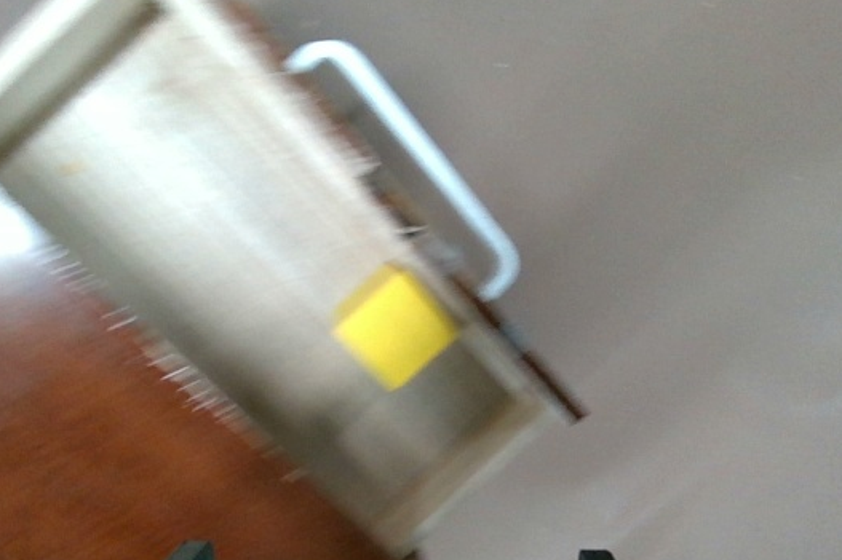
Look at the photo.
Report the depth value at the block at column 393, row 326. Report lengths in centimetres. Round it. Its depth is about 35 cm.
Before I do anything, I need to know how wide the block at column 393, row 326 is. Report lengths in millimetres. About 54 mm.
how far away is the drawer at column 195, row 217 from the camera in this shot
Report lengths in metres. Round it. Somewhere near 0.35 m.
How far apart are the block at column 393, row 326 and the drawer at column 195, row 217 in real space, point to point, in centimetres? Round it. Roughly 13 cm.
